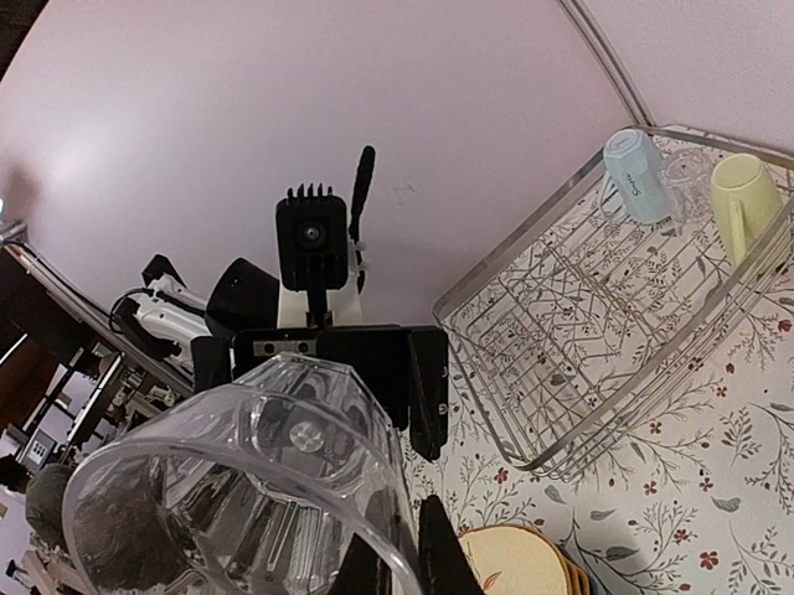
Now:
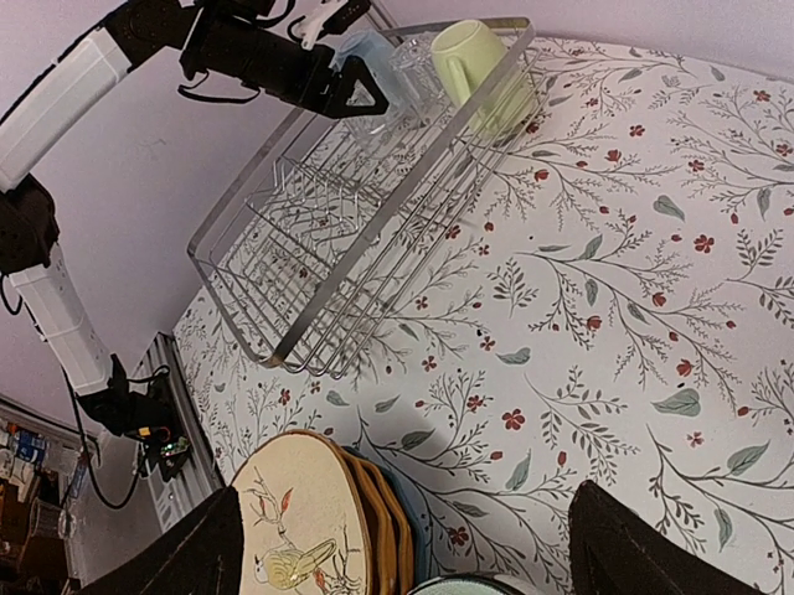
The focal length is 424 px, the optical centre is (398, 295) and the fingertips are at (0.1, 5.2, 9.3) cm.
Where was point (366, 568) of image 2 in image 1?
out of view
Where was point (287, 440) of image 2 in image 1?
[511, 531]
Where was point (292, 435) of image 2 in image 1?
[518, 529]
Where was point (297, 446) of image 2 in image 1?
[519, 539]
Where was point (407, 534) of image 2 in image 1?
out of view
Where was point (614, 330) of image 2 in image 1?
out of view
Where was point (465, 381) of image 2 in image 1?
[678, 513]
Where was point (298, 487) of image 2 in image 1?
[507, 573]
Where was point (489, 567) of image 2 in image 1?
out of view
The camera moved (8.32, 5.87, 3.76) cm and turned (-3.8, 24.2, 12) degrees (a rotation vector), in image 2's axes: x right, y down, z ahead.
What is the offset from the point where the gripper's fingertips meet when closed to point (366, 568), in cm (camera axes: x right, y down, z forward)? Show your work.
Same point in image 1: out of view, so can't triangulate
Depth by eye ≈ 21.1 cm
Right of the camera ≈ -1.9 cm
Down from the camera ≈ 15.9 cm
From the fingertips = (right, down, depth) − fingertips = (-1.9, 15.9, 21.1) − (0.1, 5.2, 9.3) = (-2.0, 10.7, 11.8) cm
Is that point where the fingertips would close? no
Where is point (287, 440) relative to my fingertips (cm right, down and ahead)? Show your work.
Same point in image 1: (511, 531)
Lens distortion: too large to triangulate
Depth by eye ≈ 32.0 cm
Right of the camera ≈ -9.0 cm
Down from the camera ≈ 11.7 cm
From the fingertips = (right, down, depth) − fingertips = (-9.0, 11.7, 32.0) − (0.1, 5.2, 9.3) = (-9.1, 6.5, 22.7) cm
Is that point where the fingertips would close? no
